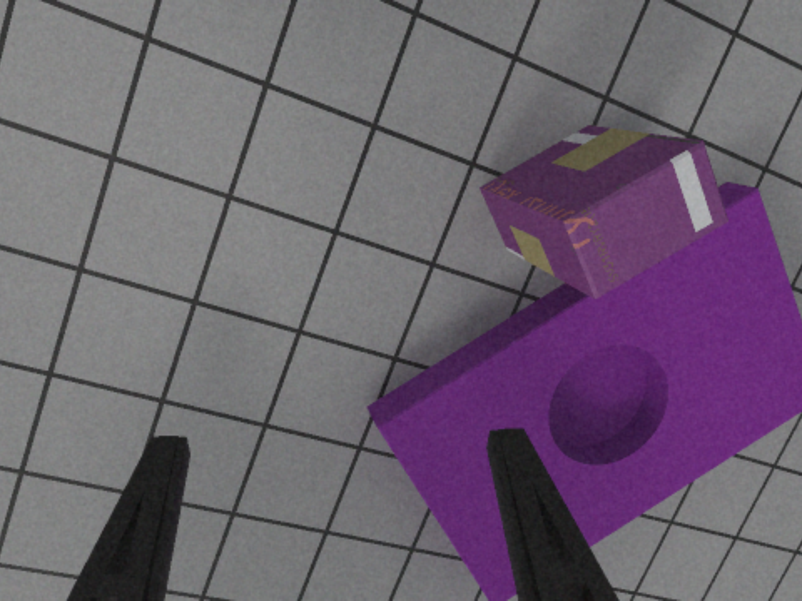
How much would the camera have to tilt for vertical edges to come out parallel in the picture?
67°
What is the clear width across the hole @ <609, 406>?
3.9 cm
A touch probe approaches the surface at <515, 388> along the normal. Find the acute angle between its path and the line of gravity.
0°
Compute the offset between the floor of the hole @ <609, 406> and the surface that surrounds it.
1.1 cm
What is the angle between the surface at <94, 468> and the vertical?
90°
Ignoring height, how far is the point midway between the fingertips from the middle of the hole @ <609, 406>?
9.9 cm
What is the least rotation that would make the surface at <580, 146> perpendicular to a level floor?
0°
